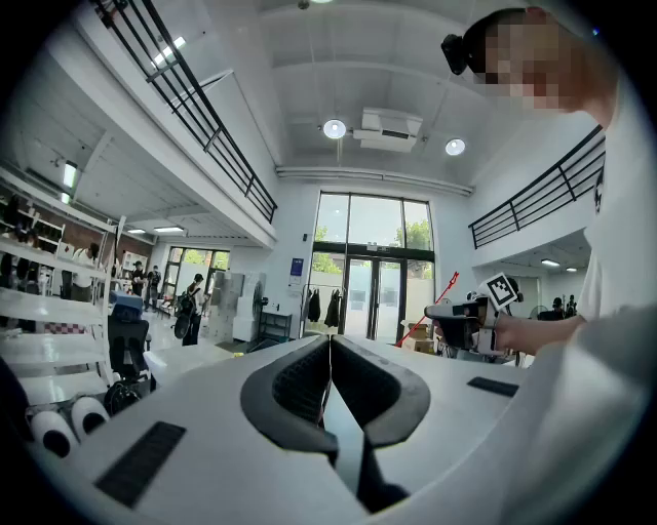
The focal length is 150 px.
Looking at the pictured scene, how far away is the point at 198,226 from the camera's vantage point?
383.6cm

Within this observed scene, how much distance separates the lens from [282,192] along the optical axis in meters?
5.22

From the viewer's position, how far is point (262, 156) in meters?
3.90

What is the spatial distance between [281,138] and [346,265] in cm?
471.6

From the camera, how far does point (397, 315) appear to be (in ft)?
14.39

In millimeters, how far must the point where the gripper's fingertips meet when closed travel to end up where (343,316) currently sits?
4637

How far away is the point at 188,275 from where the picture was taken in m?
5.03

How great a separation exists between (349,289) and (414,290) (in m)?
2.07

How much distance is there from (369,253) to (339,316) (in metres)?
2.13

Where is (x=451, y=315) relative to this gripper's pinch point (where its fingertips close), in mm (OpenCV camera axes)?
(240, 61, 151)

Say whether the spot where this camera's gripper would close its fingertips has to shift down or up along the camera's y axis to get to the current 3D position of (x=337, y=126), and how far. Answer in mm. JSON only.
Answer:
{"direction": "up", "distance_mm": 3551}

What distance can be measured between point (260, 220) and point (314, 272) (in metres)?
2.17

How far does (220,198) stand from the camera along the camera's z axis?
2.30 metres

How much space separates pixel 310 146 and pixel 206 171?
4.36m

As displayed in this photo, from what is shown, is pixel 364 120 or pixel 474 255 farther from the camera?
pixel 474 255

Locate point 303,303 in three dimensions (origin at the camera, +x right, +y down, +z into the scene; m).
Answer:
(-0.752, 1.219, 4.240)

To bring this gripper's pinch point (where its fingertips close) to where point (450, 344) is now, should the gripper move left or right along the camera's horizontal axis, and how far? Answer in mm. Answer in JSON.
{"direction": "right", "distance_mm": 258}

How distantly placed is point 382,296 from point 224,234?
5.51 metres

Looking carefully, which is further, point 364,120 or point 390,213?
point 390,213

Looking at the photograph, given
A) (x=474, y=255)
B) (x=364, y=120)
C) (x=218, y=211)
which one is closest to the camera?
(x=218, y=211)

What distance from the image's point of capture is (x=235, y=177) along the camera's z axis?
2895mm

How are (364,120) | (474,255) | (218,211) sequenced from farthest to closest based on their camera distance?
(474,255), (364,120), (218,211)

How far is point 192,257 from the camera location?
203.75 inches

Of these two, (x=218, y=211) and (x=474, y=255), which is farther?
(x=474, y=255)

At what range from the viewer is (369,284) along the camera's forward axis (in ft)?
15.30

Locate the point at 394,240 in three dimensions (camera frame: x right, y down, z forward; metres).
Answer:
(2.137, -0.644, 4.894)

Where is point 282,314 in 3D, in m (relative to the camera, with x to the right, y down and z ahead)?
(-1.289, 1.492, 4.009)
